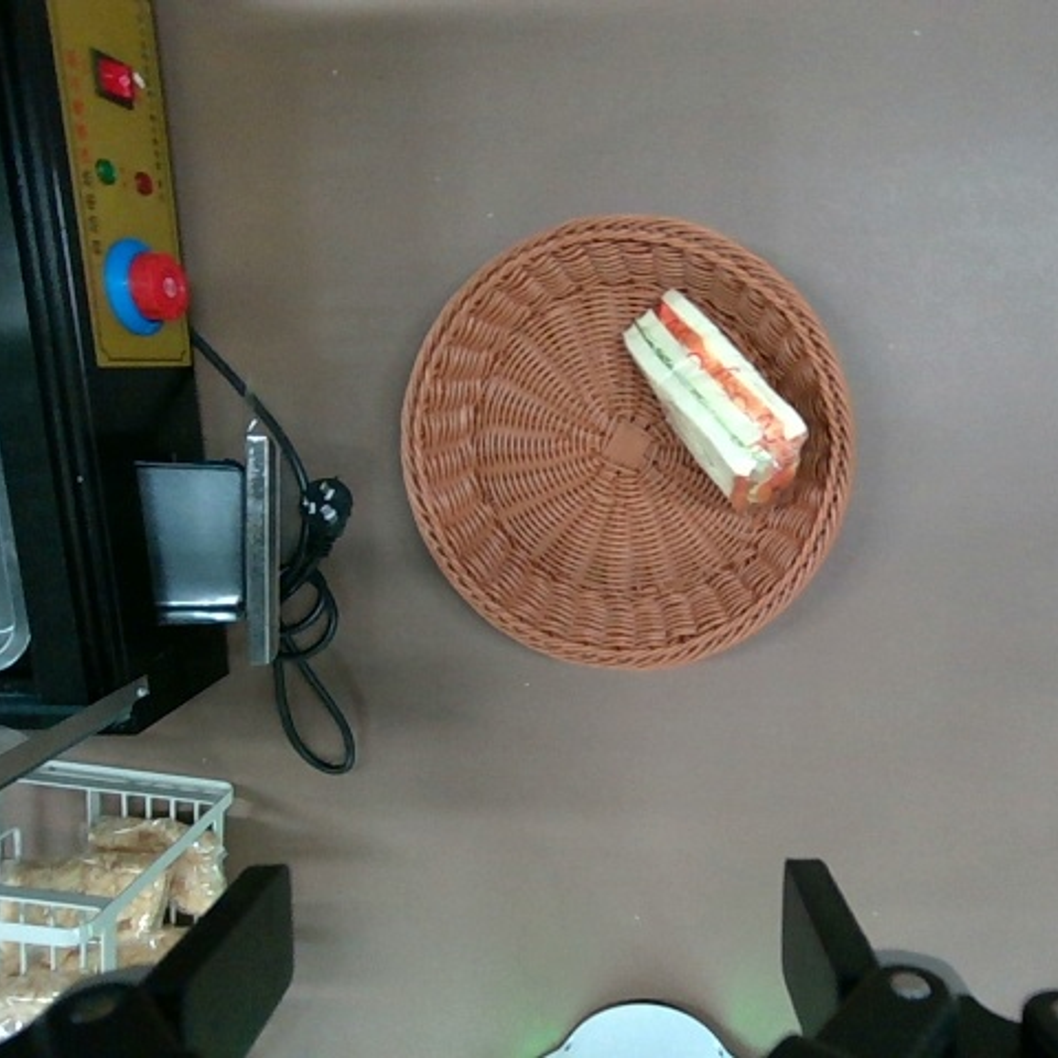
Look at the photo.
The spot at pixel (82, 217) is 10.9 centimeters above the tabletop.
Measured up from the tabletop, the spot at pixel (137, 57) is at 4.2 centimeters.
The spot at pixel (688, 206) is 0.0 centimeters above the tabletop.
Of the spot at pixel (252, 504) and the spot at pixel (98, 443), the spot at pixel (252, 504) is lower.
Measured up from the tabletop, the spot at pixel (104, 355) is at 10.6 centimeters.
